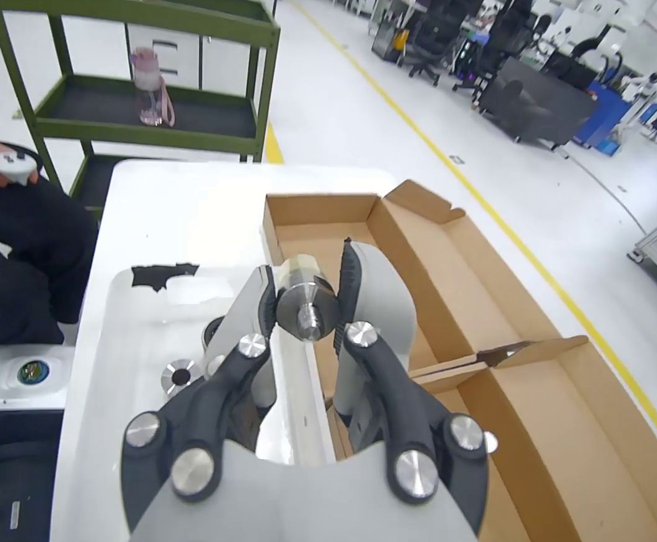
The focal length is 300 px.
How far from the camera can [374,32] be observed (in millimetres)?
4295

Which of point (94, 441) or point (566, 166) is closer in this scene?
point (94, 441)

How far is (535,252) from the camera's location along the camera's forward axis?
1.73m

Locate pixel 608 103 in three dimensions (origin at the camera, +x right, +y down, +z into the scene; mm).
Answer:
(2978, -1773, 2944)

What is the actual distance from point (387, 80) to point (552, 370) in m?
3.48

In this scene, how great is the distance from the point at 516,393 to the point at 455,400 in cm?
7.7

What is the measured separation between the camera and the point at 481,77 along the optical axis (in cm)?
329.4

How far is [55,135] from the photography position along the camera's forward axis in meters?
0.76

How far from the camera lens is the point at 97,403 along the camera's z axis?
0.770ft

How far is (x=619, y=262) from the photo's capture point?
76.67 inches

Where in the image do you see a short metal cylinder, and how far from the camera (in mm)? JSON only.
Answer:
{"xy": [303, 310], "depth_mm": 110}

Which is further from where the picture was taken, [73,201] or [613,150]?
[613,150]

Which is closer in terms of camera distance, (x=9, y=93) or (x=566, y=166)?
(x=9, y=93)

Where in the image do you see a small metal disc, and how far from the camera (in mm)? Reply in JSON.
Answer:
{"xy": [179, 377], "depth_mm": 301}

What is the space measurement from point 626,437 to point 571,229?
7.086 feet

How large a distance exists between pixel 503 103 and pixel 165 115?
319.6 cm

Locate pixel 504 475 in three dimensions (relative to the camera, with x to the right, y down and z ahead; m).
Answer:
(0.212, 0.247, 0.353)

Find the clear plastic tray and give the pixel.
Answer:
(115,324)

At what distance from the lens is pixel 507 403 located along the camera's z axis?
1.147 ft

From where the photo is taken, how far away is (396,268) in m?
0.51
